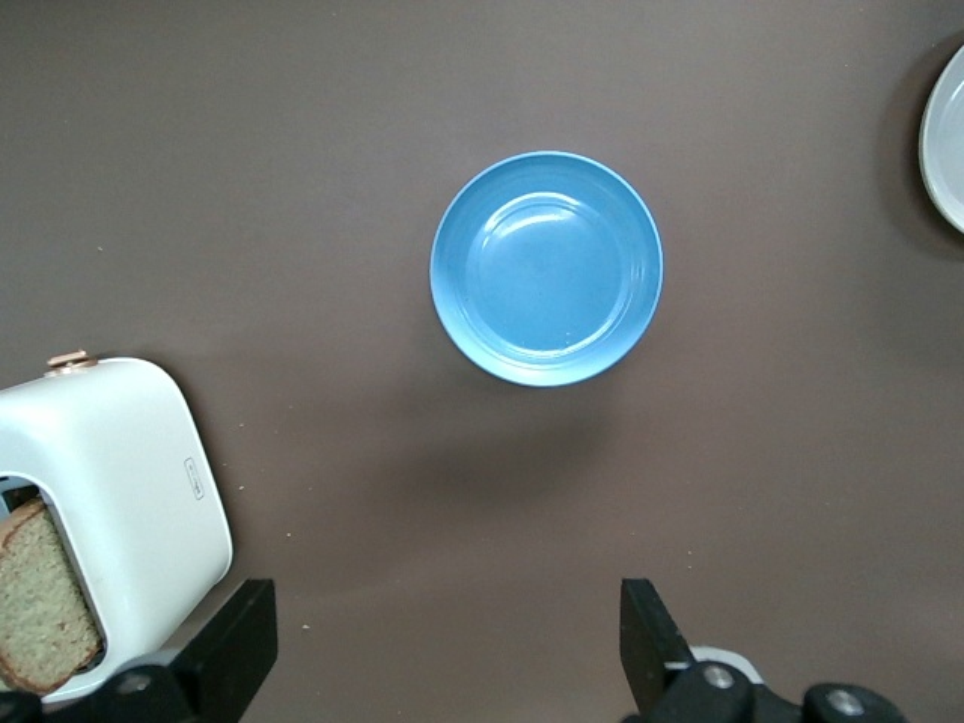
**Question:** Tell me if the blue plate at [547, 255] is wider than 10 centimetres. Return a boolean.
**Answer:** True

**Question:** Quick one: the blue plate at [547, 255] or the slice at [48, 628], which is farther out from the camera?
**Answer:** The blue plate

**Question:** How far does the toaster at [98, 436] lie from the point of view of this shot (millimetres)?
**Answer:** 412 millimetres

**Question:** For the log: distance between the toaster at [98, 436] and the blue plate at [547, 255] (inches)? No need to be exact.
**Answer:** 15 inches

